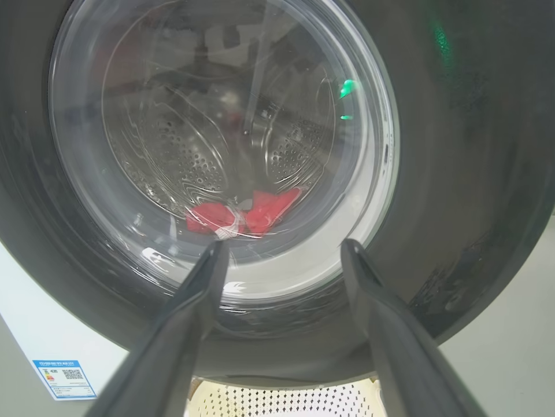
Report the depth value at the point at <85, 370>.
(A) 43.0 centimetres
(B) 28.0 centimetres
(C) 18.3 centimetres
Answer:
A
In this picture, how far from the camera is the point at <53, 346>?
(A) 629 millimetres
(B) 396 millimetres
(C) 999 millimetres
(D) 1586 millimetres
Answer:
B
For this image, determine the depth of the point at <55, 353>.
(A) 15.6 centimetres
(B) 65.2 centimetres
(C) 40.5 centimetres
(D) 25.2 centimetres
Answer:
C
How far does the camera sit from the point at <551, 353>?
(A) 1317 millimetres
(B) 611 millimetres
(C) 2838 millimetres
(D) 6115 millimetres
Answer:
B
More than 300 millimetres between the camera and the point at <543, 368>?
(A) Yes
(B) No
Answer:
A
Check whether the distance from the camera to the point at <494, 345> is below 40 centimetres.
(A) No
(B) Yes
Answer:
A
